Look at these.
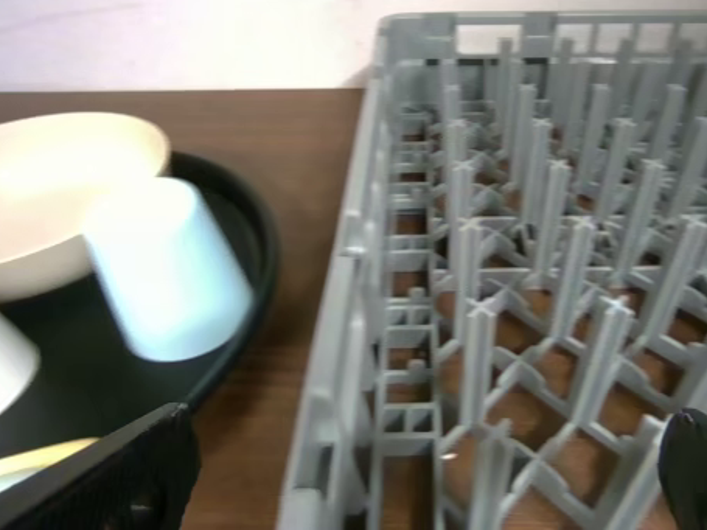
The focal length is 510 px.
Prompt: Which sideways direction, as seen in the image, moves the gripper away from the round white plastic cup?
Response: right

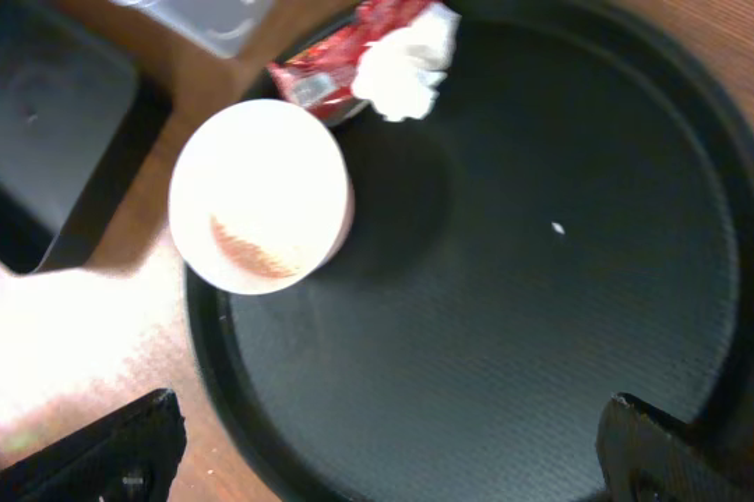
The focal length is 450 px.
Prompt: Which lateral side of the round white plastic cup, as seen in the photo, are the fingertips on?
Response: right

